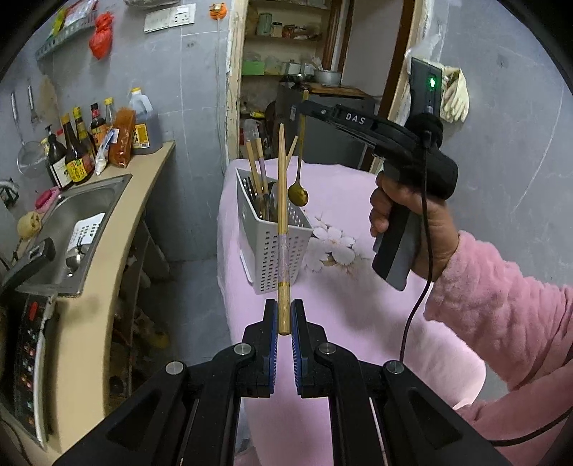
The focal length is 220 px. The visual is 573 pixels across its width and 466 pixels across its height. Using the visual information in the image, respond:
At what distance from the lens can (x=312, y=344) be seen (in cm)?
8.4

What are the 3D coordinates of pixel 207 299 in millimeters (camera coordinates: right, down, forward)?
(-409, 268, 1122)

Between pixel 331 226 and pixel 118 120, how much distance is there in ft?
2.482

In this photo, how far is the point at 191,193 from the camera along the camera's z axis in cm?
89.9

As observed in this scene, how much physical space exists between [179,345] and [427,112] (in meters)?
1.187

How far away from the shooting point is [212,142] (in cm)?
74.9

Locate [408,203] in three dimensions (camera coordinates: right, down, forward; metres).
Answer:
(0.105, -0.039, 0.161)

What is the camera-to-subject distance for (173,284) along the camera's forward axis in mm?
1153

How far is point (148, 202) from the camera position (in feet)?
2.844

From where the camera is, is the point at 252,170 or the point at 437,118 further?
the point at 252,170

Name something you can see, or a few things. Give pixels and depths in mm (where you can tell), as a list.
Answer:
- steel sink [79,229]
- pink-covered table [358,287]: 380 mm
- white perforated utensil holder [272,233]
- pantry [287,54]
- stove panel [29,358]
- wooden chopstick [282,201]: 167 mm

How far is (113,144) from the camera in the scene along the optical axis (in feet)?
1.665

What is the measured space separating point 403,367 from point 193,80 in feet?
2.798

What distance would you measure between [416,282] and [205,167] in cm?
84.0

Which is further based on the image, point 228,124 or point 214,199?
point 214,199

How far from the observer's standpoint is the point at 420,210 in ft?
0.515

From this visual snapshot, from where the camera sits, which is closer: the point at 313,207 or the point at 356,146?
the point at 313,207

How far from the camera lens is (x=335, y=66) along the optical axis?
4.479 feet
